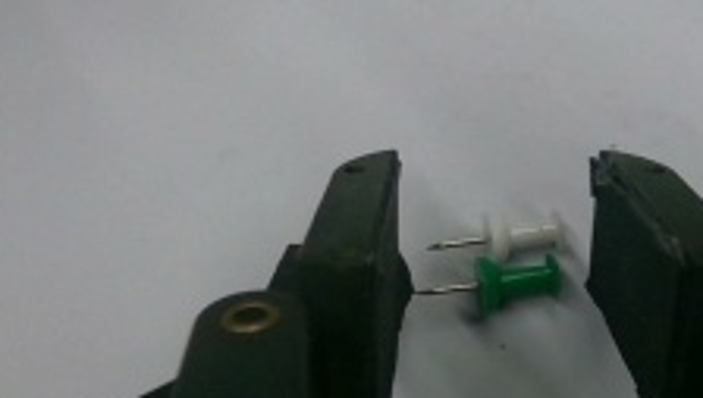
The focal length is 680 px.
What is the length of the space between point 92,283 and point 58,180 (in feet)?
0.08

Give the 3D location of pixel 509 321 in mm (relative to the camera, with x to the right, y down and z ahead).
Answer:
(26, 20, 109)

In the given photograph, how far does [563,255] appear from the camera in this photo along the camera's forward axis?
0.369 ft

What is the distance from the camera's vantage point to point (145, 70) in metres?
0.15

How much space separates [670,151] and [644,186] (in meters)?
0.05

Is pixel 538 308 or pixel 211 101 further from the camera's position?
pixel 211 101

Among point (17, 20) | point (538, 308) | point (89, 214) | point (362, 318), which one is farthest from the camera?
point (17, 20)

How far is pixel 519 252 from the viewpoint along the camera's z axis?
113 mm

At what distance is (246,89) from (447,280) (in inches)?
2.31

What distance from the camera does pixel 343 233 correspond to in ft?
0.24

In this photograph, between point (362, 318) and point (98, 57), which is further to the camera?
point (98, 57)

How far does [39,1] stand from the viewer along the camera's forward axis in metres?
0.17

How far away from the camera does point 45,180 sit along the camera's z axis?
14.0cm

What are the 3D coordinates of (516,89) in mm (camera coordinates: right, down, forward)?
(32, -21, 130)

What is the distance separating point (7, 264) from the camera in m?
0.13

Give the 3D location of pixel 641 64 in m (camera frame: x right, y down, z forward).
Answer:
(0.057, -0.027, 0.128)

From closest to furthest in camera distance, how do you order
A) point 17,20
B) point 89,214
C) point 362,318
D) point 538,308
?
point 362,318 → point 538,308 → point 89,214 → point 17,20

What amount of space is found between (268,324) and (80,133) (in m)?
0.09

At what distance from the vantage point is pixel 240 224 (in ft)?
0.42

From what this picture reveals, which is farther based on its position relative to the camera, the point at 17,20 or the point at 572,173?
the point at 17,20

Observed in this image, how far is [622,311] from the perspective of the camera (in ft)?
0.26
